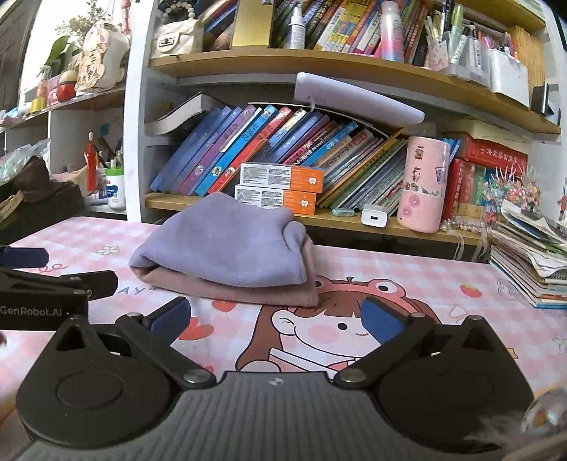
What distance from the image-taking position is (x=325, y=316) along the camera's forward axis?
0.252m

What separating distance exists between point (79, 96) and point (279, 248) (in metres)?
0.685

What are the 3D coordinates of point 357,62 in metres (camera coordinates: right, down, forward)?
(0.135, -0.286, 0.351)

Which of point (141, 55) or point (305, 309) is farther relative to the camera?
point (141, 55)

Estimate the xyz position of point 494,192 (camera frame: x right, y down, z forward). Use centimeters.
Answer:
(45.8, -9.2, 40.3)

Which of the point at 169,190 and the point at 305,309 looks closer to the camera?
the point at 305,309

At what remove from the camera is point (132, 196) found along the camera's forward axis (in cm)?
46.9

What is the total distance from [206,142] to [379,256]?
395mm

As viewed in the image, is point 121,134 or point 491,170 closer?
point 491,170

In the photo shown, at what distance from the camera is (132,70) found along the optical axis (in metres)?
0.384

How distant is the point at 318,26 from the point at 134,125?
1.342ft

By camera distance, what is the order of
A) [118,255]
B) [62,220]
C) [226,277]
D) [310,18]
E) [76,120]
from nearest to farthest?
[226,277], [118,255], [310,18], [62,220], [76,120]

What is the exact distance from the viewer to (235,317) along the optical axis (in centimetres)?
24.0

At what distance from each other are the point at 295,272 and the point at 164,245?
138 millimetres

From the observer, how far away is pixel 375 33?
0.377m

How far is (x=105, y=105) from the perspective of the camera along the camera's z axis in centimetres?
63.1

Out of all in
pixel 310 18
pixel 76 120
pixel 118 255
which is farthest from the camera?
pixel 76 120

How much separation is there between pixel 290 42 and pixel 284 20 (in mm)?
63

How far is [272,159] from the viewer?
1.623ft

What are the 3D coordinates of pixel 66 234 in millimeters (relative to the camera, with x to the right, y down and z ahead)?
(-402, -5, 393)

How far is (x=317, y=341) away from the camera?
0.215 metres

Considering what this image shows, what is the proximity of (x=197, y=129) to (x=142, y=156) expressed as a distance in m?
0.126

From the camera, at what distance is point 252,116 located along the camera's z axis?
472mm
